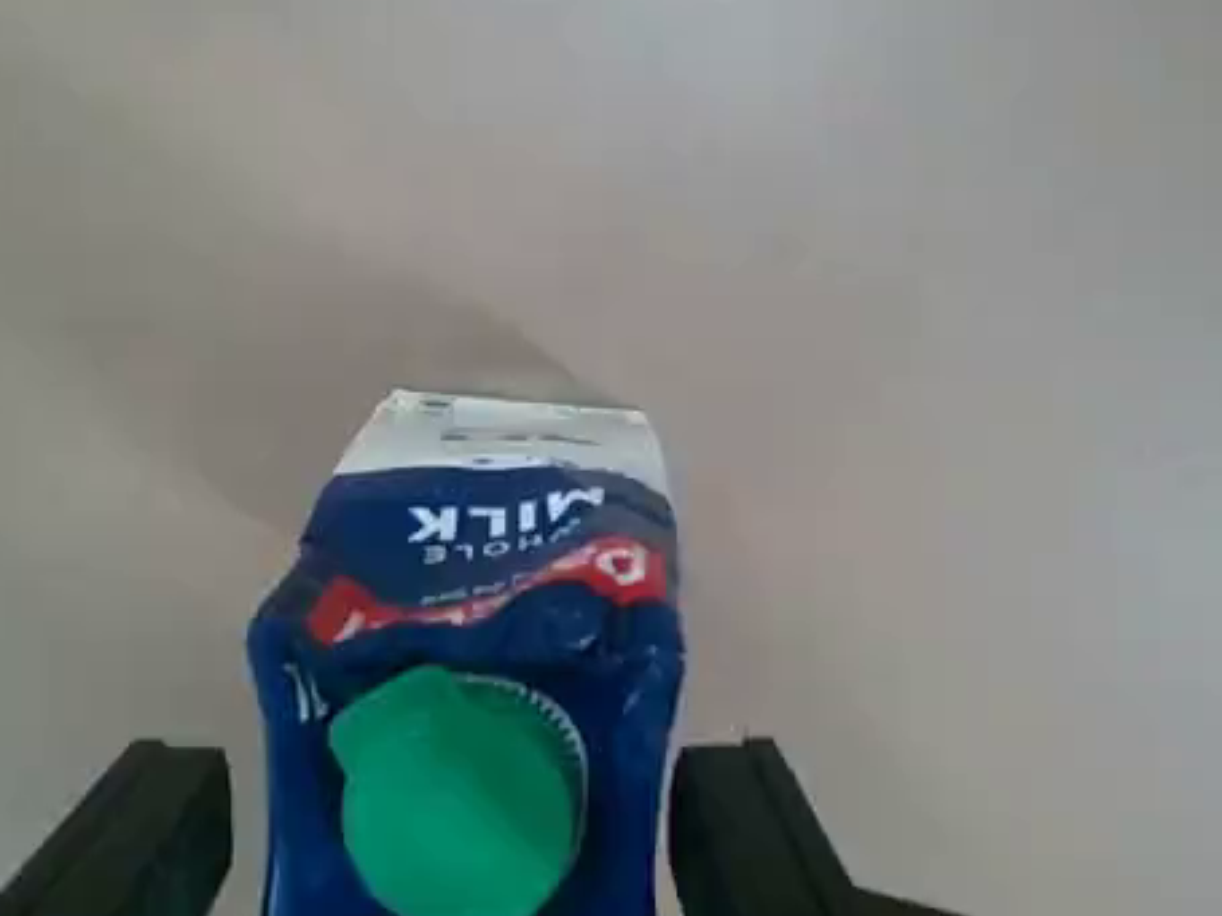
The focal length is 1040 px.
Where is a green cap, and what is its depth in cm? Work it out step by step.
Location: (465, 766)
Edges: (345, 800), (581, 800)
Size in the image = 581 - 345 = 236 px
Physical size: about 3.0 cm
Depth = focal length * physical size / size in the image = 1040 * 3.0 / 236 = 13.2 cm
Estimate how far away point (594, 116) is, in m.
0.293
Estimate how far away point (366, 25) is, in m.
0.288
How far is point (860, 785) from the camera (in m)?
0.348
